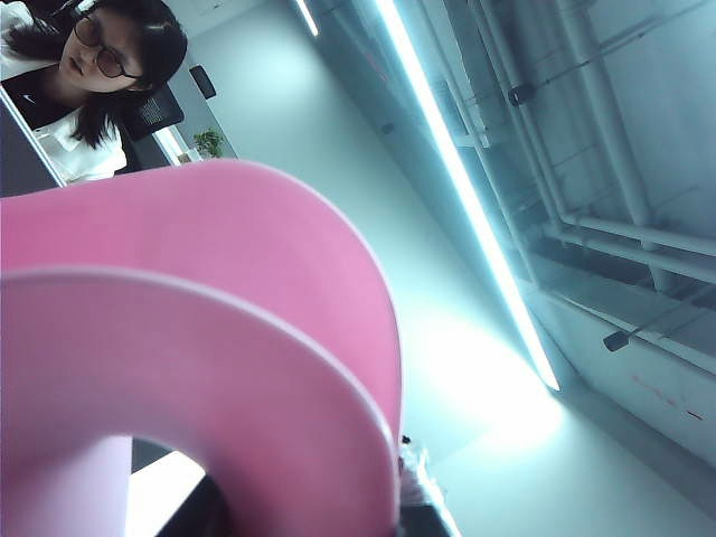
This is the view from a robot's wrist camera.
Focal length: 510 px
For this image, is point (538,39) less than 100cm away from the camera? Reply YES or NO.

NO

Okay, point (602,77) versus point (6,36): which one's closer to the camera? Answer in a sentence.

It's point (6,36).

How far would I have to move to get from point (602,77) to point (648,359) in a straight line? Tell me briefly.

About 179cm.

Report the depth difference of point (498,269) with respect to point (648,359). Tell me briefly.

Estimated 60cm.

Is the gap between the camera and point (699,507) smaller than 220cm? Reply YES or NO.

NO

